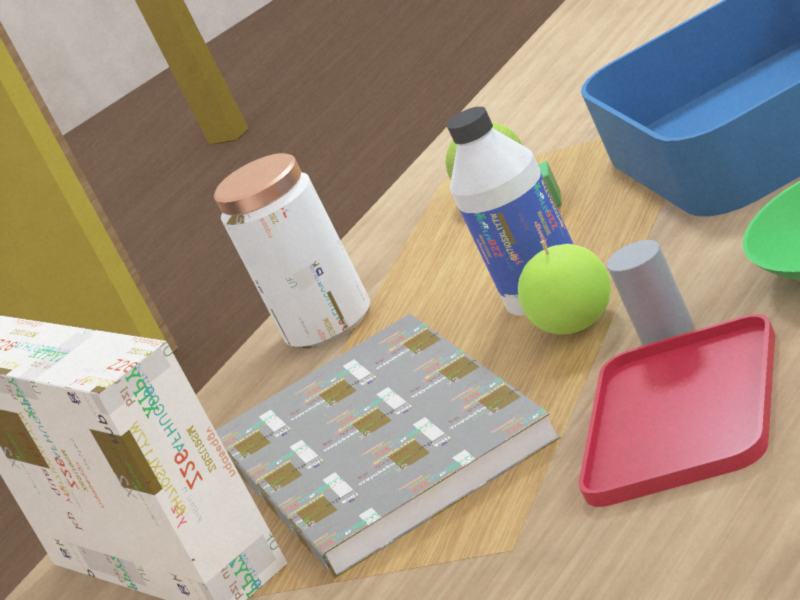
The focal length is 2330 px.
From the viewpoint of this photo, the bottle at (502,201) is 1.62m away.
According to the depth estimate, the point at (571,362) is 1.57m from the camera.
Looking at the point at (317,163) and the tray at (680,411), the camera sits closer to the tray at (680,411).
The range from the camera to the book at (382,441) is 1.55m.
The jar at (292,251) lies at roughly 1.73m from the camera.
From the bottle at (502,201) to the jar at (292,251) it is 0.19m.
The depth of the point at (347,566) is 1.46m.
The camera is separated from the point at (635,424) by 1.46m.
